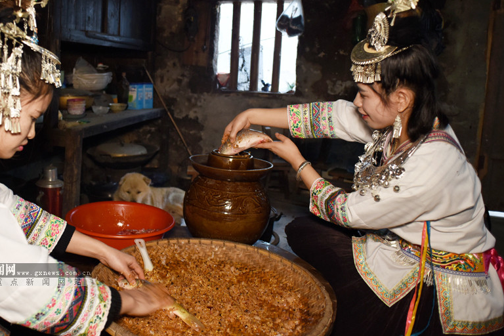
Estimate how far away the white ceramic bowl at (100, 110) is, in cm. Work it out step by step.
Opposite edges: (91, 108), (109, 109)
Physical span ≈ 18.1 cm
Span in pixels = √((109 − 91)² + (109 − 108)²) = 18 px
Focal length ≈ 440 px
Depth = focal length × physical span ÷ span in pixels = 440 × 18.1 ÷ 18 = 442.4 cm
